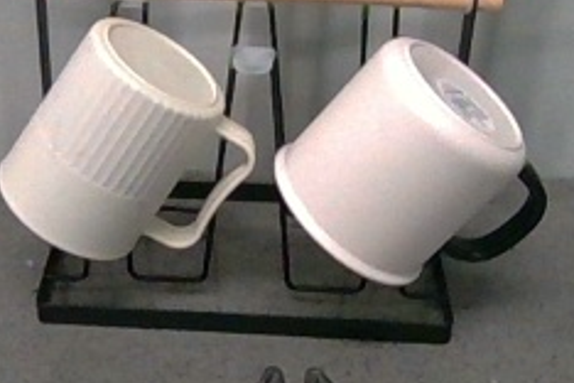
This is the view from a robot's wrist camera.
Prompt: In the real world, how wide is the smooth white mug @ 418,143, in cm? Number only.
Response: 11.0

Prompt: how far is the smooth white mug @ 418,143 from the cup @ 91,173 in real life
(in cm) Number only.
Response: 15.0

Prompt: Range to the cup @ 91,173, in cm? Number only.
Response: 46.1

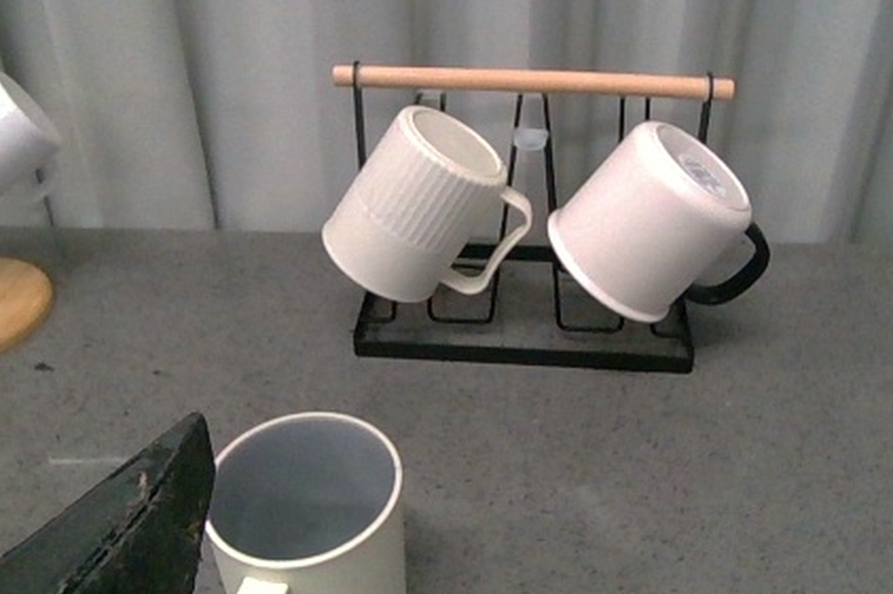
Prompt: how far is the cup @ 305,510 from the smooth white mug @ 663,210 in real life
(in cm) Number only.
Response: 24.4

Prompt: Range to the smooth white mug @ 663,210, in cm? Number only.
Response: 46.3

